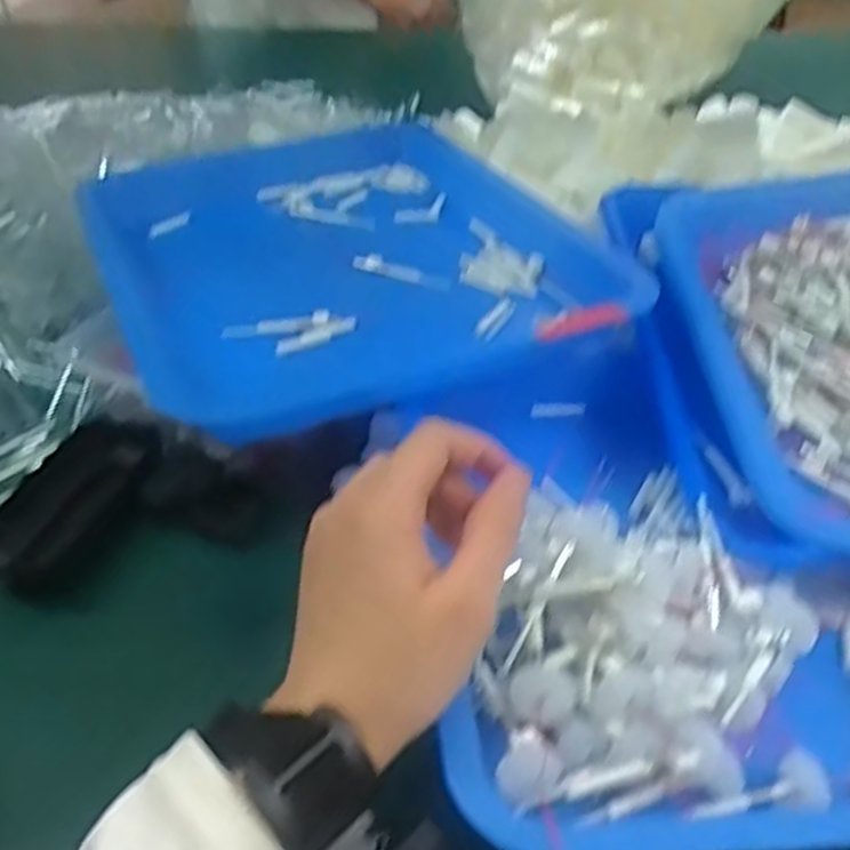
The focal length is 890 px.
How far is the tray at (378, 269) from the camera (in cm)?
55.3
